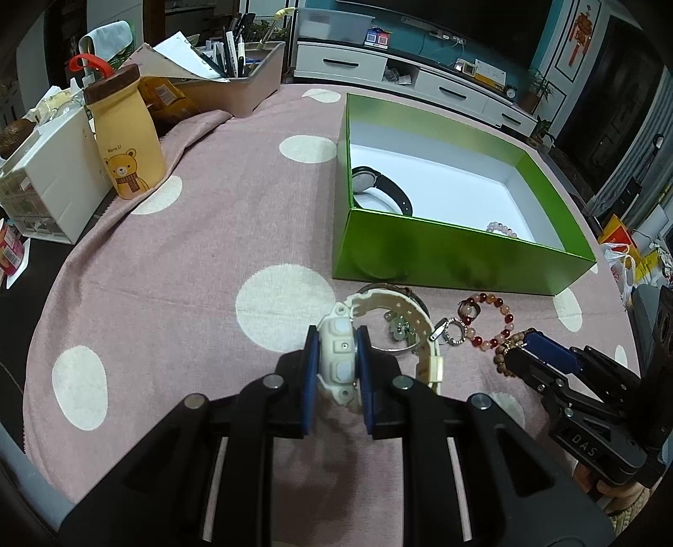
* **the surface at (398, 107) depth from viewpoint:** 25.6 cm
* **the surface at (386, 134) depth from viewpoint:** 28.9 cm
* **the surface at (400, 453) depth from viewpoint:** 13.1 cm
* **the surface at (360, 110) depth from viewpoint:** 26.4 cm
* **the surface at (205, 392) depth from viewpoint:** 13.4 cm
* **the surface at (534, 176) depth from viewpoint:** 26.4 cm
